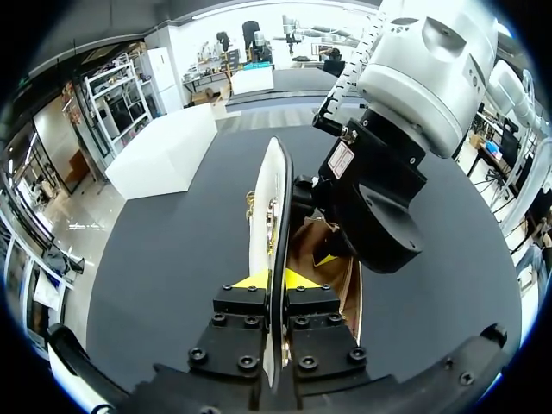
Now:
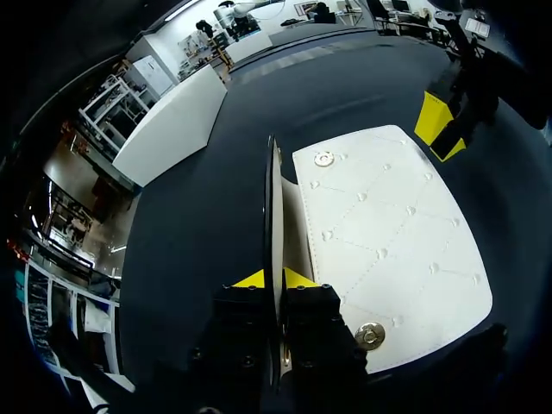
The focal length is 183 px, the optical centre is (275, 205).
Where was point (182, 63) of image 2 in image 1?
[190, 66]
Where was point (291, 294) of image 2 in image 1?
on the gripper
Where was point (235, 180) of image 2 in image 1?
[203, 235]
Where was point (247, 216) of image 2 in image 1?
[206, 266]
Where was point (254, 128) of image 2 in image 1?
[227, 192]
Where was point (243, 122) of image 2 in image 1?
[220, 180]
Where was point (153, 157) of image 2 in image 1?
[141, 182]
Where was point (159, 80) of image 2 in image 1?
[164, 76]
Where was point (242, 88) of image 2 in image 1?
[229, 137]
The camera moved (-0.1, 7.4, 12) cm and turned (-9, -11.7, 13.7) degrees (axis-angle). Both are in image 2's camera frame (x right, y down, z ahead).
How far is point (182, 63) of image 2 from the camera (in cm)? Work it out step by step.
Same point in image 1: (190, 66)
Lens distortion: too large to triangulate
Depth: about 331.2 cm
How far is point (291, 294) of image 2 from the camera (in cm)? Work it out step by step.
Same point in image 1: it moves with the camera, so can't triangulate
Depth: about 8.2 cm
